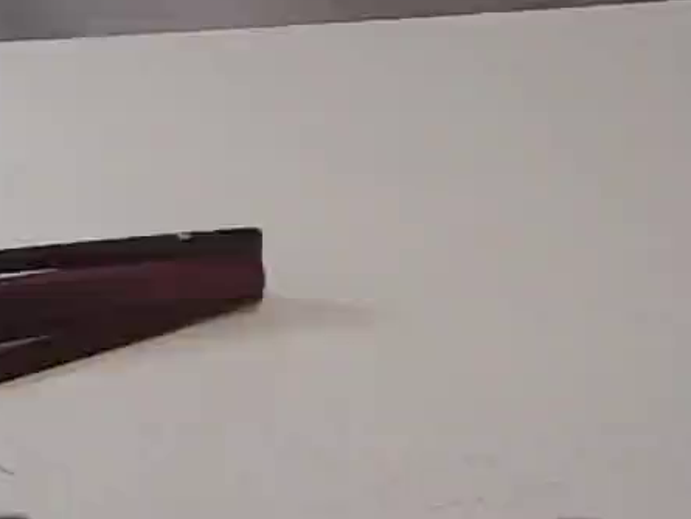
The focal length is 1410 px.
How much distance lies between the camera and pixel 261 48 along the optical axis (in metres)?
0.650

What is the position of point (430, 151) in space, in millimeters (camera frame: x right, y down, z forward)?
(34, -43, 563)

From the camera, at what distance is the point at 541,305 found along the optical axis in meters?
0.471

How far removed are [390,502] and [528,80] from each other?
275 millimetres

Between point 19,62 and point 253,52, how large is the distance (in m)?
0.107

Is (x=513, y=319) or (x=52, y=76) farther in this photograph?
(x=52, y=76)

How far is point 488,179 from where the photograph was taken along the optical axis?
54.4 centimetres

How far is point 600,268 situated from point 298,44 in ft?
0.724

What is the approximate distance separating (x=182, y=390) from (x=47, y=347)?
49 millimetres

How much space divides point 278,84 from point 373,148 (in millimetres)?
73

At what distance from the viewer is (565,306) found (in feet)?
1.547

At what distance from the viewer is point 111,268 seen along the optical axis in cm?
45.4

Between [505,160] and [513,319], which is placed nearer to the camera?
[513,319]

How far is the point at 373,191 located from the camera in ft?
1.757

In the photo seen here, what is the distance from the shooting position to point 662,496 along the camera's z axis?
396 mm

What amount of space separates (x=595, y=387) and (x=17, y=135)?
0.270 m

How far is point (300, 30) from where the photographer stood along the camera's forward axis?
0.666 meters

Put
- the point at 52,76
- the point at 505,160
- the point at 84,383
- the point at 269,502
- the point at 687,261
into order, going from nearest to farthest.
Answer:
the point at 269,502
the point at 84,383
the point at 687,261
the point at 505,160
the point at 52,76

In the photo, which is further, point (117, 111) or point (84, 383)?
point (117, 111)

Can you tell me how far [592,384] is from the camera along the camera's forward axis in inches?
17.22

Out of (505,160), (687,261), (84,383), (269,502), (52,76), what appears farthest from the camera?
(52,76)

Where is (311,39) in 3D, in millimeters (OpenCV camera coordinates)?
(-16, -102, 656)

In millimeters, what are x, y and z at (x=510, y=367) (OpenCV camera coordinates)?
(52, 34, 444)
